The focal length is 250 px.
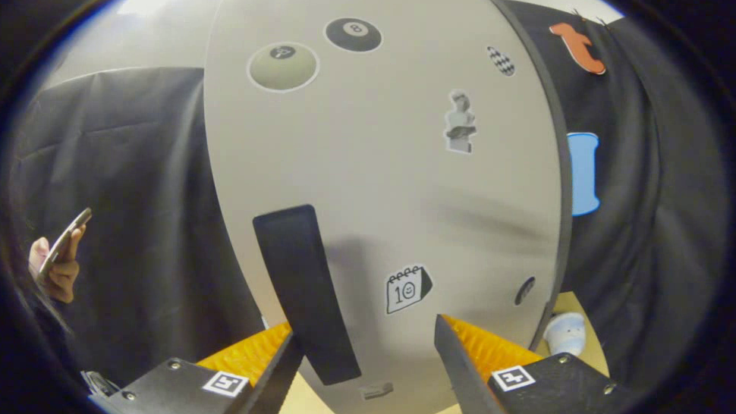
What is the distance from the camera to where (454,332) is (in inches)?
4.25

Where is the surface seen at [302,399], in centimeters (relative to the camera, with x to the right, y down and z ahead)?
(-17.5, 56.3, 43.6)

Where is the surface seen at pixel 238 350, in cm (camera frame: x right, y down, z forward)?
(-6.1, 7.5, 8.6)

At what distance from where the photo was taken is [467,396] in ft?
0.22

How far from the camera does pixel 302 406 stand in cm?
41.2

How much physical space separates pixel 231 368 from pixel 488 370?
0.11 meters

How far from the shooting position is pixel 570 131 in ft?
1.85

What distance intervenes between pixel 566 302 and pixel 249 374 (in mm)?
1074

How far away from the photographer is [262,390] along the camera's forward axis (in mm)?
60

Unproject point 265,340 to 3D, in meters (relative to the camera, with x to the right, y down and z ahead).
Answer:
(-0.052, 0.075, 0.099)

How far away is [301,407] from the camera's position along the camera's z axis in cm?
40.7

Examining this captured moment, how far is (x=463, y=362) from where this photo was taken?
0.270ft

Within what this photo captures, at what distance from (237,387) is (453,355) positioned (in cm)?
9.9

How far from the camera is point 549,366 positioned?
5.5cm

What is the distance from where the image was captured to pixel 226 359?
0.08 meters
